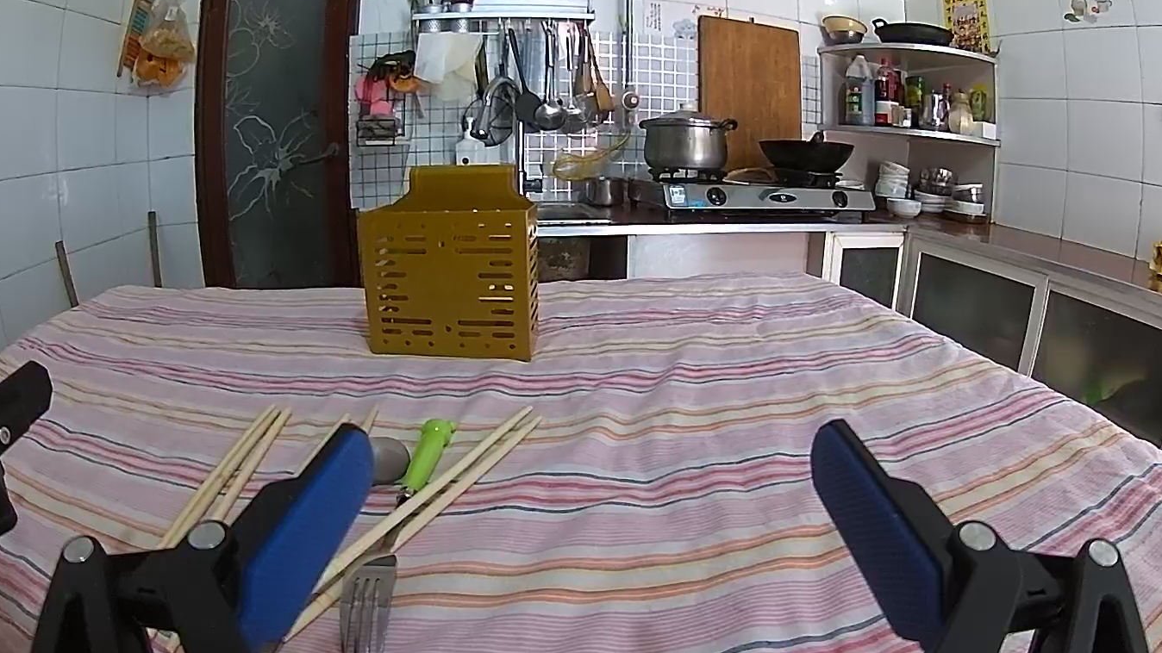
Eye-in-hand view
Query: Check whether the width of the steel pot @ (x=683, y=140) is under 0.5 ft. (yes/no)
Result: No
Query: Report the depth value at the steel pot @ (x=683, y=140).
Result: Somewhere near 4.7 ft.
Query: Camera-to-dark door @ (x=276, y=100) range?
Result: That's 5.1 ft.
